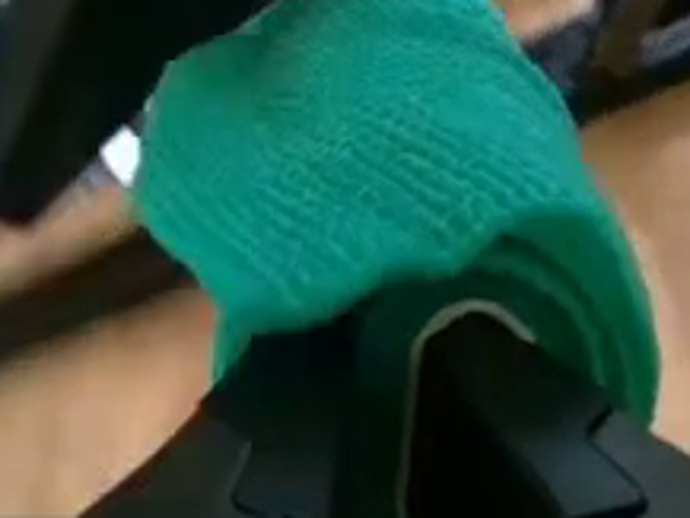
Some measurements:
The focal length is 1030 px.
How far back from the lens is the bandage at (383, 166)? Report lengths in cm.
The depth is 10.0 cm.

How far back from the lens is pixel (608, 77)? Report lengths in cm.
The depth is 52.8 cm.

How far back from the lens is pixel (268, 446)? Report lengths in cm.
The depth is 7.0 cm.

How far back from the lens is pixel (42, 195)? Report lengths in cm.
The depth is 13.3 cm.

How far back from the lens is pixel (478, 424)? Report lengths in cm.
The depth is 7.5 cm.

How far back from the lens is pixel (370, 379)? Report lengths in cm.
The depth is 9.6 cm.

